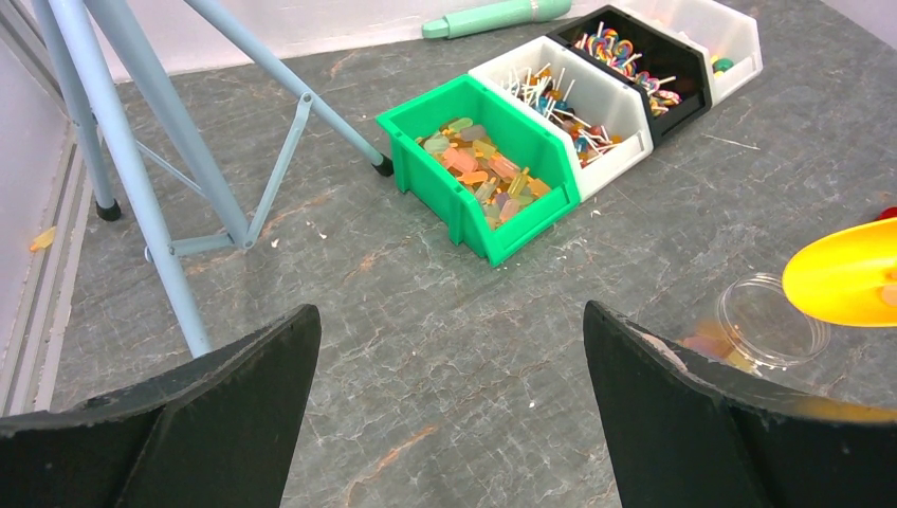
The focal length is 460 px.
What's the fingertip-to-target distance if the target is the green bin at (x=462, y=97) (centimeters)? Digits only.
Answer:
39.2
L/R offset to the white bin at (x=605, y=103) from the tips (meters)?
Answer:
0.171 right
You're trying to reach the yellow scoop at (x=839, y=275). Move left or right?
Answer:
right
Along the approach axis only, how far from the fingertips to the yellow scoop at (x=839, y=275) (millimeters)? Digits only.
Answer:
85
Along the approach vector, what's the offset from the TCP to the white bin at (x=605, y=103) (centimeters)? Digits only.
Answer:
37.1
